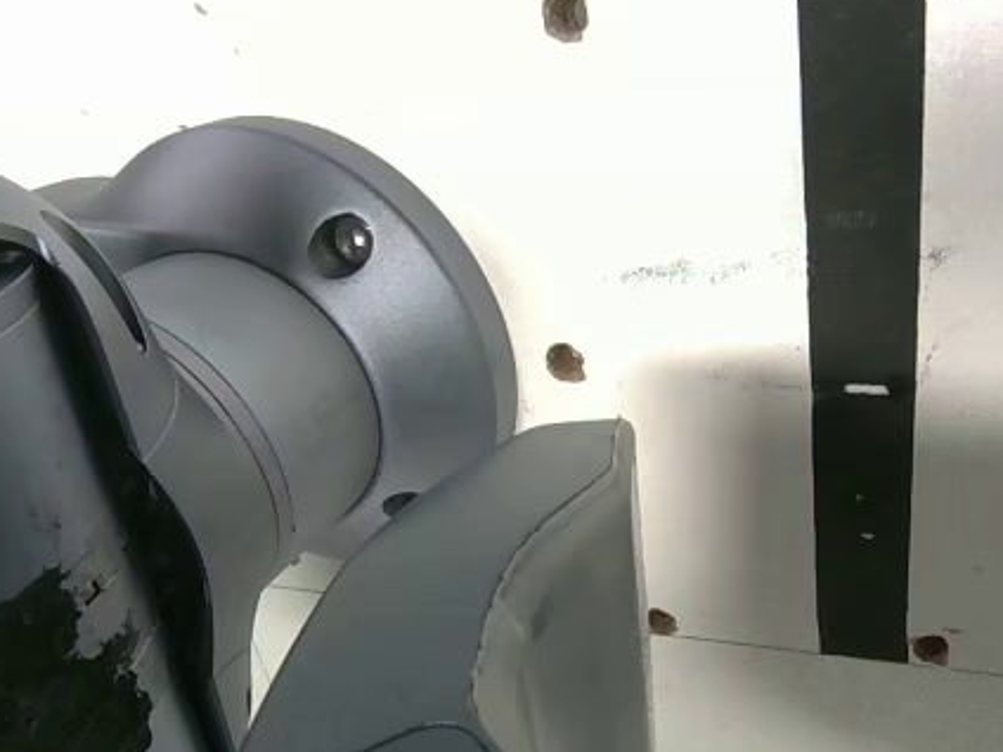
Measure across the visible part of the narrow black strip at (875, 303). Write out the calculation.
Physical size ~ 1.9 cm
Edge pixels: (810, 303), (916, 303)
Size in the image = 916 - 810 = 106 px
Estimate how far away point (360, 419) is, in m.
0.19
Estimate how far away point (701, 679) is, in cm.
23.6
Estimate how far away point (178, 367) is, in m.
0.15
